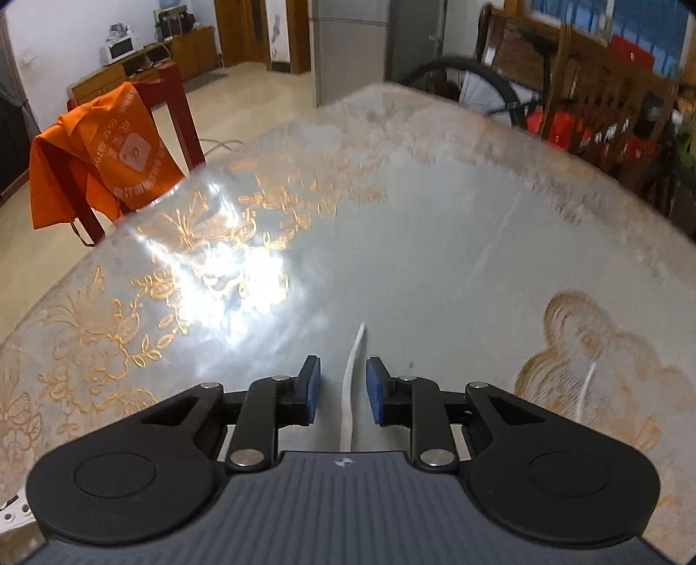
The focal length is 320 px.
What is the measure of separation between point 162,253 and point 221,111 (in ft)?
8.243

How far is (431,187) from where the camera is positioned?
287 mm

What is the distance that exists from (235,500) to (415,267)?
0.663 feet

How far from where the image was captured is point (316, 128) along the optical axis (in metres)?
0.360

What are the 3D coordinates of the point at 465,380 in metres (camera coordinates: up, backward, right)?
(-0.057, -0.176, 0.071)

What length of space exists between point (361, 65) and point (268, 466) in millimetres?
2015

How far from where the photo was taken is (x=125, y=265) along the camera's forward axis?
0.229 metres

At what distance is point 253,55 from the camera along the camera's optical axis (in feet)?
9.434

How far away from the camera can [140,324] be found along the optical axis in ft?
0.644

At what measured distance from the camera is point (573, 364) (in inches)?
6.97

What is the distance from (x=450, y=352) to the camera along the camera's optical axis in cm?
18.7

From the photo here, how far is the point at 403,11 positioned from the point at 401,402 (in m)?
1.965

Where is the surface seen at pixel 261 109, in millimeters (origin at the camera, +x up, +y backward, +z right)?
(1304, -2130, -619)

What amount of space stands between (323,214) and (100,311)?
200 mm

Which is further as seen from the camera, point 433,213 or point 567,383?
point 433,213

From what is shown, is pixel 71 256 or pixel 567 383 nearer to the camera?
pixel 567 383

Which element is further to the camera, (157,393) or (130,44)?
(130,44)

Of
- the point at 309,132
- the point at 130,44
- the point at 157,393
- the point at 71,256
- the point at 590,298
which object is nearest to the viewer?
the point at 157,393

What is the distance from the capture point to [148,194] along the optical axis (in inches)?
23.35

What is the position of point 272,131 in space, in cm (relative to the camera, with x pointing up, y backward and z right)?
(18.5, -35.7, -8.7)

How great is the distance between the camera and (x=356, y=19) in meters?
1.365

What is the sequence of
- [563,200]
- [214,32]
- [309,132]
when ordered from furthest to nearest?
[214,32] → [309,132] → [563,200]

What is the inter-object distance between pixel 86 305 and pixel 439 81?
171.5 cm
